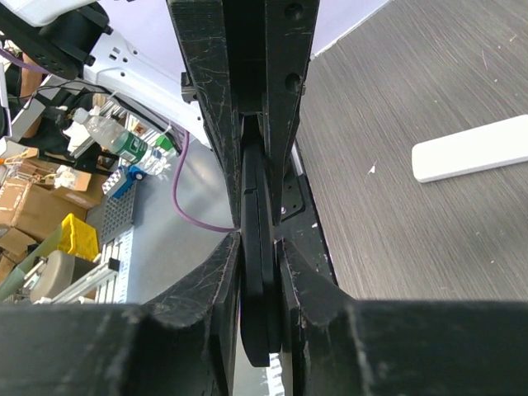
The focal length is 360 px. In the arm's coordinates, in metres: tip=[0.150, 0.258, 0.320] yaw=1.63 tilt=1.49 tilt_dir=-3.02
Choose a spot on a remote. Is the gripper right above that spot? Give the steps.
Remote: at (256, 214)
Where the gripper would land: (445, 355)
Offset right in the picture ≈ 0.007 m, ignoring height (the point only appears left of the landing spot because of the viewpoint)
Offset up in the picture ≈ 0.003 m
Picture right, in the arm's axes = (cos(yaw), sin(yaw)) = (cos(1.63), sin(1.63)) = (-0.059, 0.998)
Picture up, in the arm's axes = (-sin(yaw), cos(yaw)) = (-0.998, -0.059)
Move = offset right × picture right + offset up × picture up = 0.007 × (-0.059, 0.998) + 0.003 × (-0.998, -0.059) = (-0.003, 0.007) m
Target = tip + move = (0.150, 0.258) + (-0.003, 0.007) = (0.147, 0.265) m
Distance to move = √((-0.003)² + 0.007²) = 0.008 m
Lined up (within 0.02 m)? 0.008 < 0.02, so yes
